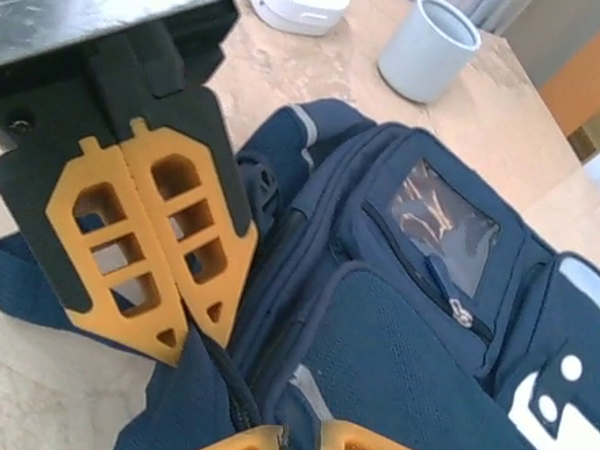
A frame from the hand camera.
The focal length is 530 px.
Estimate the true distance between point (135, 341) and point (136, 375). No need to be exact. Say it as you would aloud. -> fifteen centimetres
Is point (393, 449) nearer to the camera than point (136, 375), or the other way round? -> point (393, 449)
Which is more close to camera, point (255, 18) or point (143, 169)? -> point (143, 169)
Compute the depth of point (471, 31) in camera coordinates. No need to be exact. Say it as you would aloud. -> fifty-three centimetres
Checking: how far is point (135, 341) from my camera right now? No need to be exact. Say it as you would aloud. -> twelve centimetres
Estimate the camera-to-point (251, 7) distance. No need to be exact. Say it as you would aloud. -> fifty-one centimetres
